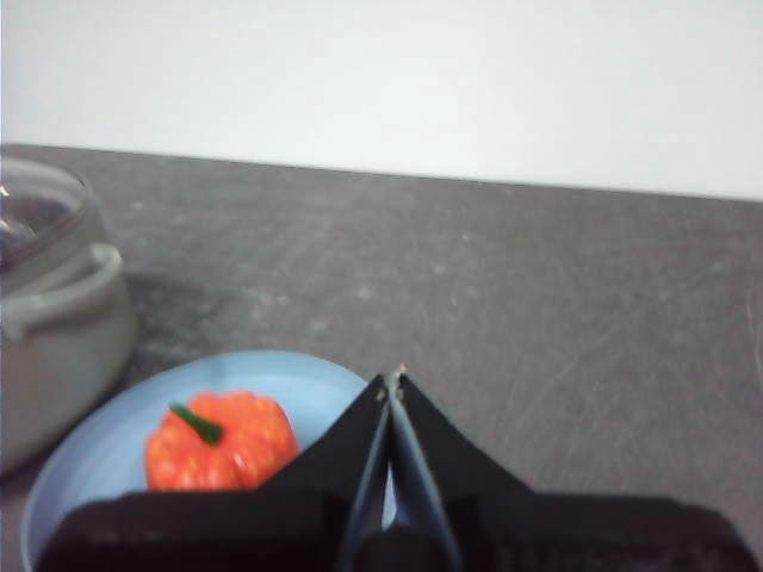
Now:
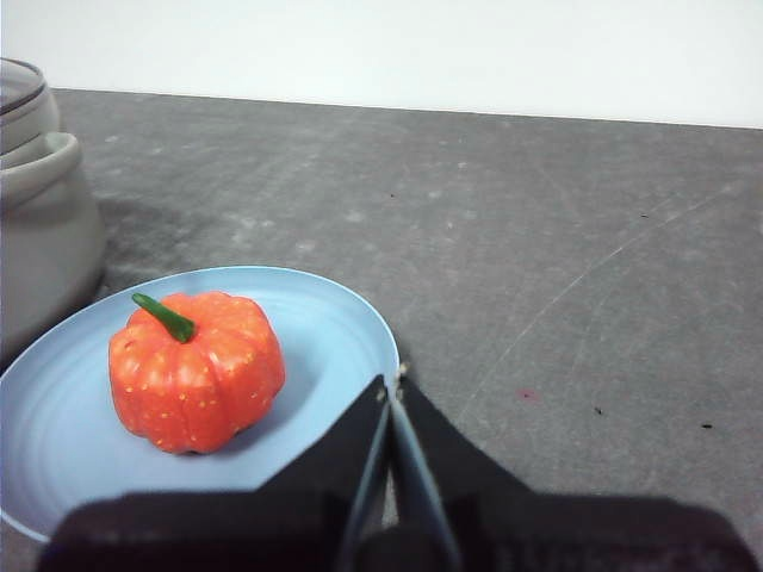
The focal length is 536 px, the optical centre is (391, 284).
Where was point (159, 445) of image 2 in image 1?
hidden
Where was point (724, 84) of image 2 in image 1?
[716, 157]
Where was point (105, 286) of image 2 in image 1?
[135, 366]
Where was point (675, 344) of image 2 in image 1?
[662, 435]
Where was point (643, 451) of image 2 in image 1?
hidden
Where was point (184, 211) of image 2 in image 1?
[206, 286]
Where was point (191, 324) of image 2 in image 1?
[219, 429]
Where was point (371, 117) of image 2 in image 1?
[380, 183]
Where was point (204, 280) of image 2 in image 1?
[226, 366]
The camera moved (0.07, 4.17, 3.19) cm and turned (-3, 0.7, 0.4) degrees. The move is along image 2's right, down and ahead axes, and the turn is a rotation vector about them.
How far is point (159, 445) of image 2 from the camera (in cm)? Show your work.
Same point in image 1: hidden, so can't triangulate
Estimated depth ≈ 24.7 cm
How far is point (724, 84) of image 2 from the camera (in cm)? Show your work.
Same point in image 1: (716, 157)
Lens distortion: small
Corrected for the turn = (716, 157) rotated by (3, -0.7, -0.4) degrees = (711, 126)
Shift in y = 126 − 84 = 42 px
Pixels from centre = 126 − 284 = -158 px
Depth = (focal length × move down − pixels from centre × move ahead) / shift = (536 × 4.17 − (-158) × 3.19) / 42 = (2235.12 − (-504.02)) / 42 = 2739.14 / 42 = 65.2 cm
